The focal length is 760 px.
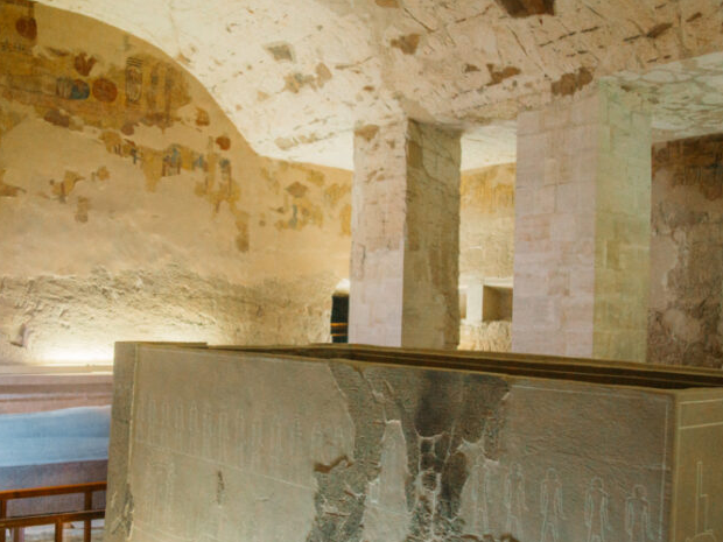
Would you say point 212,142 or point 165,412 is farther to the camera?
point 212,142

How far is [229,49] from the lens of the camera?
25.0 feet

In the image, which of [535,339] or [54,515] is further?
[535,339]

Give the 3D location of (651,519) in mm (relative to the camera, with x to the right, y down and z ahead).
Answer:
(655, 566, 1770)

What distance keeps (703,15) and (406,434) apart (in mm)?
3958

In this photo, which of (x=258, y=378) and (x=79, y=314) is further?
(x=79, y=314)

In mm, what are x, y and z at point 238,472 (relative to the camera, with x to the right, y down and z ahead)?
(-471, 772, 2841)

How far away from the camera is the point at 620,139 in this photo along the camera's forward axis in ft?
19.5

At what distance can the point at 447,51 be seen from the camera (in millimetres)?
6310

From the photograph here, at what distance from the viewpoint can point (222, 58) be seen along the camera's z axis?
782cm

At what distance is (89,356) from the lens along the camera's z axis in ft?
25.0

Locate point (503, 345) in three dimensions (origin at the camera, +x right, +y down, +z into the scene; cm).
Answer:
(170, 91, 937)

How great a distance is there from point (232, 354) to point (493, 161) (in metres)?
6.49

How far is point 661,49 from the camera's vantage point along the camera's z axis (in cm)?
531

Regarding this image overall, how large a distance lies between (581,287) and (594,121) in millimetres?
1203

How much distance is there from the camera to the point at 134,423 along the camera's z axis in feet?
11.2

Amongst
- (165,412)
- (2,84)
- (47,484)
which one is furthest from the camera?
(2,84)

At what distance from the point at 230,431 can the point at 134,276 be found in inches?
217

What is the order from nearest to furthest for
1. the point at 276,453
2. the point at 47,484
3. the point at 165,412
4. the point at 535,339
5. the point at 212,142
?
the point at 276,453 < the point at 165,412 < the point at 47,484 < the point at 535,339 < the point at 212,142

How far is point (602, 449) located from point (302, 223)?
784cm

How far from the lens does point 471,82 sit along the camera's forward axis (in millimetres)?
6394

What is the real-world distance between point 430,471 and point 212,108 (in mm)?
7122

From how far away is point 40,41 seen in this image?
7424mm
